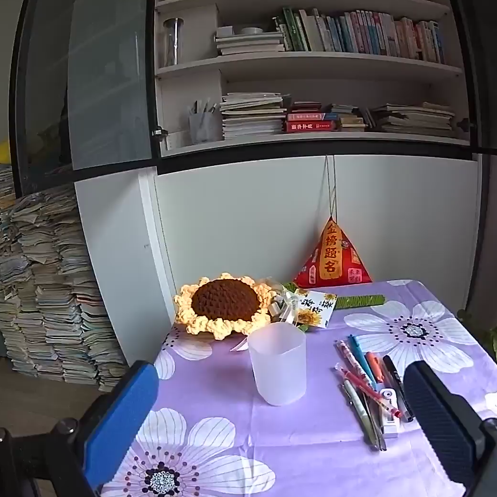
Question: Looking at the frosted plastic cup at [289, 380], how wide is it, in cm? Roughly is fine. Leave out the unit.
Answer: 7

Question: Which is nearer in depth, the frosted plastic cup at [289, 380] or the sunflower card at [313, 305]?
Answer: frosted plastic cup

Question: I need the length of the frosted plastic cup at [289, 380]. Answer in cm. Roughly is fine. Leave out the unit.
Answer: 12

